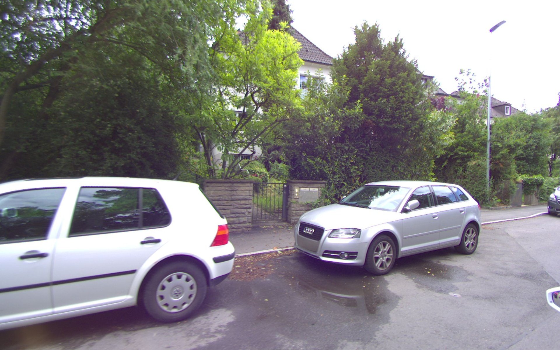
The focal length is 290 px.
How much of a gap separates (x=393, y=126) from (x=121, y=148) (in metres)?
7.29

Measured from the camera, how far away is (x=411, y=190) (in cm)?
514

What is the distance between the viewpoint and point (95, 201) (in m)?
3.49

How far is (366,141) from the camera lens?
899 centimetres

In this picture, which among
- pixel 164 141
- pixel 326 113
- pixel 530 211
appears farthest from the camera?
pixel 530 211

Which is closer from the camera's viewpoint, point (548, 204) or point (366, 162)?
point (366, 162)

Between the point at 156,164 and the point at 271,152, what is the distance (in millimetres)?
8905

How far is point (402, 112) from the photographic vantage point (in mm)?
8717

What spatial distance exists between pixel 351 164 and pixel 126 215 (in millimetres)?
6299

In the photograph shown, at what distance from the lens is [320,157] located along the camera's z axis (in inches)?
319

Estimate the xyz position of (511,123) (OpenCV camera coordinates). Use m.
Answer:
(17.05, -3.80, 21.32)

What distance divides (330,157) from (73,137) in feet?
19.9

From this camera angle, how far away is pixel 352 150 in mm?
8714

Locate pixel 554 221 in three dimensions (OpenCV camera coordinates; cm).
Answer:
(927, 145, 977)

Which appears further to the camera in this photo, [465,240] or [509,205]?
[509,205]

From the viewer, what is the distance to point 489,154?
14.1 meters

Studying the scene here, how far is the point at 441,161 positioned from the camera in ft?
49.0

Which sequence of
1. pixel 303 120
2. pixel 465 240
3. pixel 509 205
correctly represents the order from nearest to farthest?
pixel 465 240 < pixel 303 120 < pixel 509 205

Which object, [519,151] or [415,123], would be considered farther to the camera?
[519,151]

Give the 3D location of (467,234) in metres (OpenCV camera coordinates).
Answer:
(3.78, 1.13, 5.86)

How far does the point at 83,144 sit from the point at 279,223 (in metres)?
4.66

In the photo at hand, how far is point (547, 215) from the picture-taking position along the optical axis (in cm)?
1121

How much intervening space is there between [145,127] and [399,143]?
7.62 m
